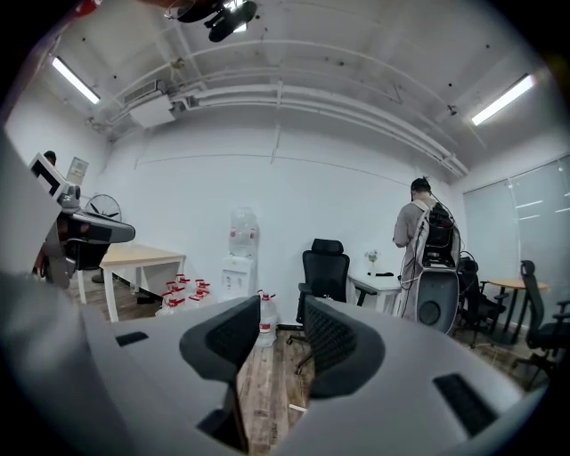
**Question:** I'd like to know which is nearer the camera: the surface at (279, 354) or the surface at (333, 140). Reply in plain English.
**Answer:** Depth-wise, of the surface at (279, 354) and the surface at (333, 140), the nearer is the surface at (279, 354).

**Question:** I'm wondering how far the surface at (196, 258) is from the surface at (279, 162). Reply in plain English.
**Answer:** A string stretched from the surface at (279, 162) to the surface at (196, 258) would measure 1.54 metres.

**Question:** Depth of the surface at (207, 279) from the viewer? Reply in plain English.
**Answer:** Along the camera's viewing axis, the surface at (207, 279) is 1.40 metres out.

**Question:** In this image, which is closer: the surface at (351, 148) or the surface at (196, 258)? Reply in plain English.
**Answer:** Weighing the surface at (351, 148) against the surface at (196, 258) for camera distance, the nearer is the surface at (196, 258).

